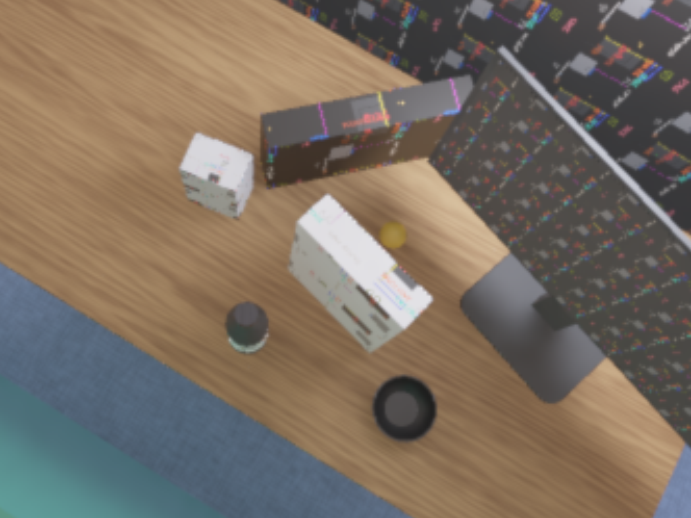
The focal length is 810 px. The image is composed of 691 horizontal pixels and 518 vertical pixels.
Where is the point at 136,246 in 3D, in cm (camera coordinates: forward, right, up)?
(126.3, -33.0, 1.9)

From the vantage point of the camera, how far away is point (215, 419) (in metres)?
2.07

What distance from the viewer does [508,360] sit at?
1.28 m

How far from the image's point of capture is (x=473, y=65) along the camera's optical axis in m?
1.58

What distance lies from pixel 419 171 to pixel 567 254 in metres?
0.35

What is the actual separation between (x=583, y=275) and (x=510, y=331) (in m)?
0.25

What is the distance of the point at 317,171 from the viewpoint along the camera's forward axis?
127.4cm

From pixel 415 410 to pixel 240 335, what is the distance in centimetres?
32.2

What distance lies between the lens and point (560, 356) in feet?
4.23

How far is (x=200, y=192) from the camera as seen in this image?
1.21 meters

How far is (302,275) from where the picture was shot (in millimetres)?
1225

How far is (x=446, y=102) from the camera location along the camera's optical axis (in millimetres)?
1157

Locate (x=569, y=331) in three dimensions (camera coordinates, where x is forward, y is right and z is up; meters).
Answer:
(1.300, 0.351, -0.114)

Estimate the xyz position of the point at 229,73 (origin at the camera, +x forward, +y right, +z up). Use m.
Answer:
(1.340, -0.195, 0.312)

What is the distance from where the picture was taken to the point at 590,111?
59.76 inches
